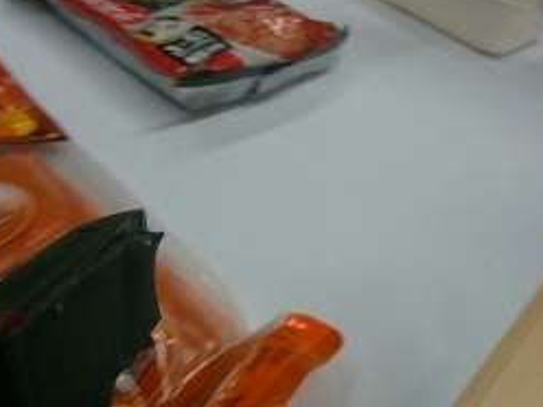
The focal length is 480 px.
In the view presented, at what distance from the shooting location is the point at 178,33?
281mm

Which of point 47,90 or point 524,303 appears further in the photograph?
point 47,90

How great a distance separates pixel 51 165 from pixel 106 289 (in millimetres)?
173

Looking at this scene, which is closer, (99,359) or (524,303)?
(99,359)

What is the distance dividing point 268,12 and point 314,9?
13.7 centimetres

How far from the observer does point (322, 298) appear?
20.3 cm

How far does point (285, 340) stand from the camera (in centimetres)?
16.4

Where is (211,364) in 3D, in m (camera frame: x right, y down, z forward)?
(-0.019, 0.052, 0.156)

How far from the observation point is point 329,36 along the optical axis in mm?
320

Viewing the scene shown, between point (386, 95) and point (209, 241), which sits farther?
point (386, 95)

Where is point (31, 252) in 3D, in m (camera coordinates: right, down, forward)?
(-0.084, 0.018, 0.180)

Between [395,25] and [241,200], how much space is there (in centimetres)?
29.3

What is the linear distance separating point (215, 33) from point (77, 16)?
9.7cm

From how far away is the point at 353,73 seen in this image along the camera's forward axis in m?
0.359

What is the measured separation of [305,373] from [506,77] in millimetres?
355

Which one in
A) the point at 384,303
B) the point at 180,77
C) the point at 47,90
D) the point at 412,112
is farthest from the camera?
the point at 412,112

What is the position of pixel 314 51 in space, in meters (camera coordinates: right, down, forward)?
(0.028, -0.098, 0.308)

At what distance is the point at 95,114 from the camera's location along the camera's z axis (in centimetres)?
27.6

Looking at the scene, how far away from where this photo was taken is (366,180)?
26.6 cm

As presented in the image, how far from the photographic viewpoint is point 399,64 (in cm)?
38.2

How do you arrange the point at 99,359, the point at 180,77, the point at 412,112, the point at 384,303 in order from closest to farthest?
1. the point at 99,359
2. the point at 384,303
3. the point at 180,77
4. the point at 412,112

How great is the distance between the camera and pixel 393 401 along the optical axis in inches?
6.79

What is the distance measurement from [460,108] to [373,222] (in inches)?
6.29
